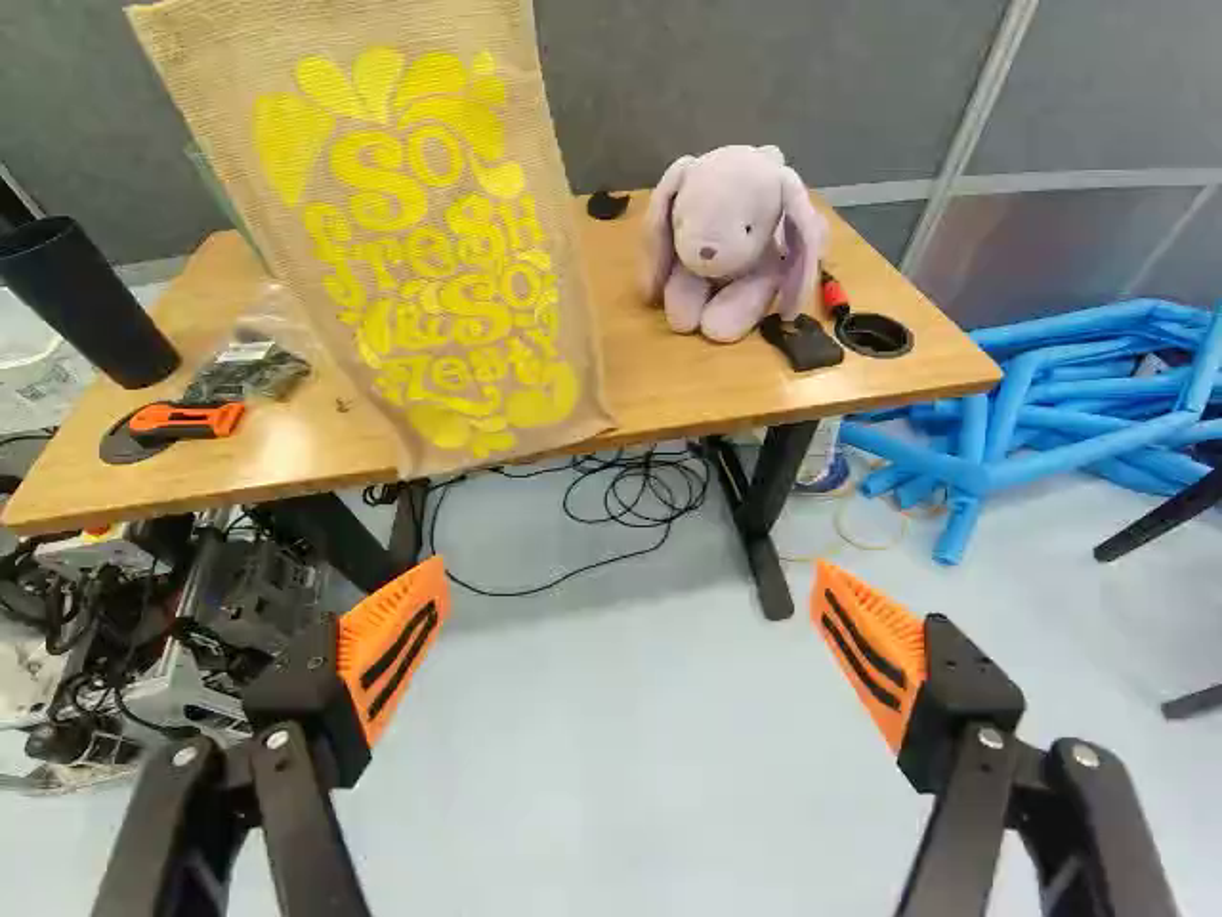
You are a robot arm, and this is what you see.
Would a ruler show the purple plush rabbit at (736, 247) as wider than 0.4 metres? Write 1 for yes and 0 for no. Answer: 0
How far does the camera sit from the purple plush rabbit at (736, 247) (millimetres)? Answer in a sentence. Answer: The z-distance from the camera to the purple plush rabbit at (736, 247) is 470 millimetres.
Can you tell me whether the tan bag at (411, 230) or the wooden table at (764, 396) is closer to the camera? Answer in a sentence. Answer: Depth-wise, of the tan bag at (411, 230) and the wooden table at (764, 396), the nearer is the tan bag.
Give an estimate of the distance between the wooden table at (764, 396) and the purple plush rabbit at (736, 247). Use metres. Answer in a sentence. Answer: The vector from the wooden table at (764, 396) to the purple plush rabbit at (736, 247) has a length of 0.157 metres.
